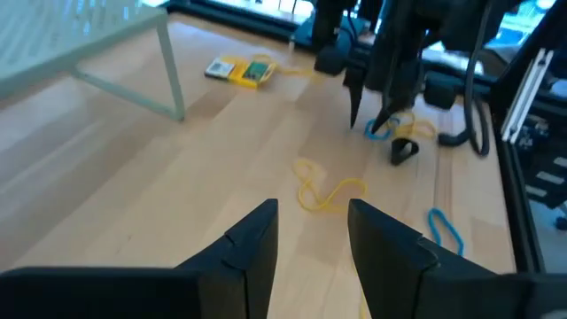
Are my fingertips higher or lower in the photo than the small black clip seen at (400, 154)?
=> Lower.
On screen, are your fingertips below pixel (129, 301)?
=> No.
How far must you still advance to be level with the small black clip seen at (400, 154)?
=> 28.7 cm.
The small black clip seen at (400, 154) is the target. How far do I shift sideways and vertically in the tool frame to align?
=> 15.1 cm to the right, then 7.2 cm down.
